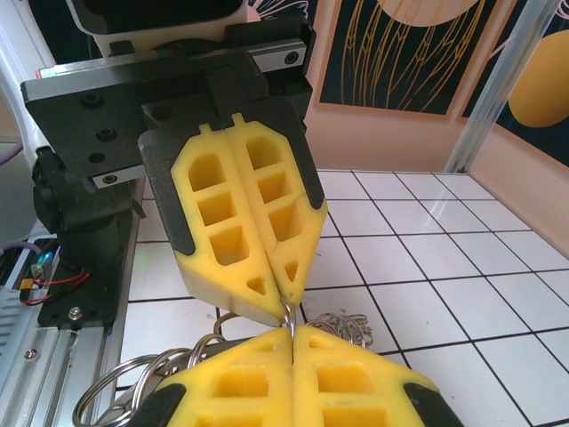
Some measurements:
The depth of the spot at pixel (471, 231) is 62.2 centimeters.
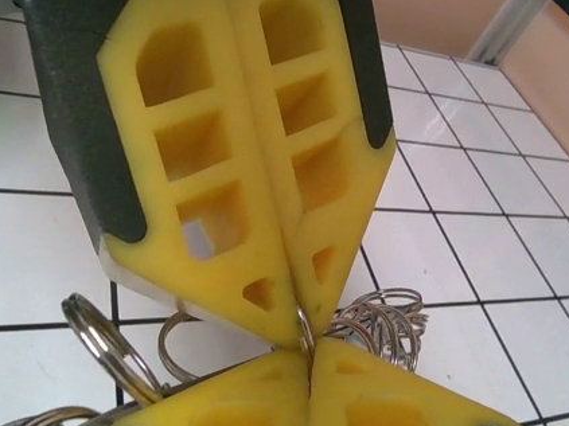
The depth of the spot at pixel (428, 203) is 52.1 centimeters.
